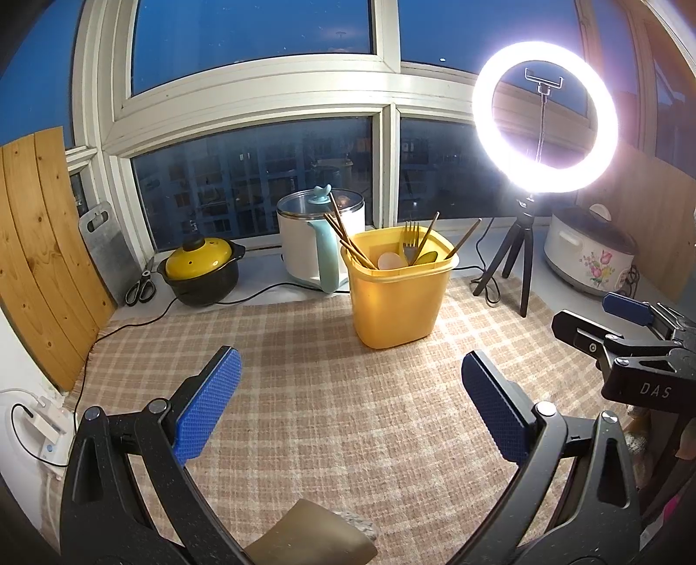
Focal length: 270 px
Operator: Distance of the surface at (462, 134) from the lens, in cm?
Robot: About 61.0 centimeters.
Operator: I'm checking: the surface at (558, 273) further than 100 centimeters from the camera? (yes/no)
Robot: No.
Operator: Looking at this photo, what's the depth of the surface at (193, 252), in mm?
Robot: About 446 millimeters.
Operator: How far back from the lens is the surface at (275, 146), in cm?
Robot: About 56.3 centimeters.
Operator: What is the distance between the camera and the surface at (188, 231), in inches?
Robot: About 24.8 inches.
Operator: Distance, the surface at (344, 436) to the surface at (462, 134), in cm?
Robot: About 73.1 centimeters.
